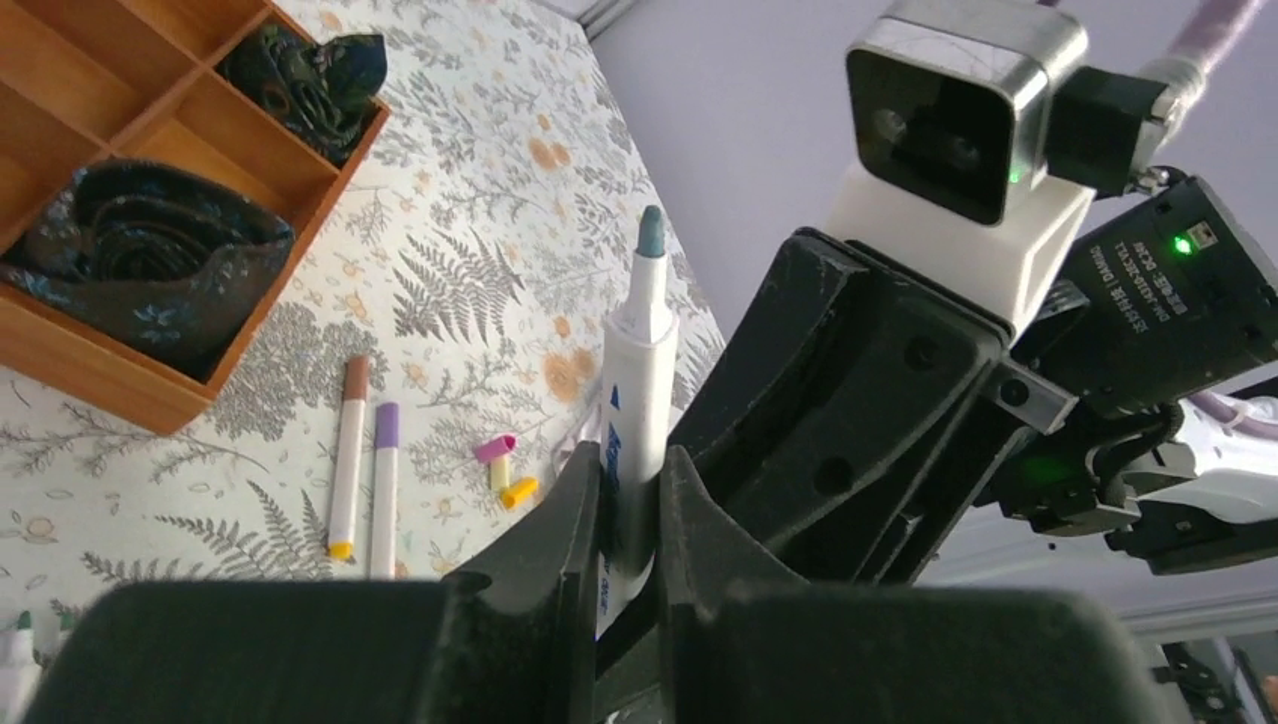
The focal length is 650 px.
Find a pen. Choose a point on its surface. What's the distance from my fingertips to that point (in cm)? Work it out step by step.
Where the fingertips would meet: pixel (630, 453), depth ≈ 14.9 cm
Pen: pixel (357, 368), depth ≈ 39.4 cm
Forward = object depth - fingertip depth = 39.4 - 14.9 = 24.5 cm
Right of the fingertips ≈ -17.0 cm
Down from the fingertips ≈ -1.9 cm
Distance = √(forward² + right² + down²) = √(24.5² + (-17.0)² + (-1.9)²) = 29.9 cm
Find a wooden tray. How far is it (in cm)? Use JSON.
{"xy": [113, 89], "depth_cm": 34.3}
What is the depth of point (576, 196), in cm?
71.0
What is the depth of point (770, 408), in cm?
15.7
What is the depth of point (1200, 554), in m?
0.408
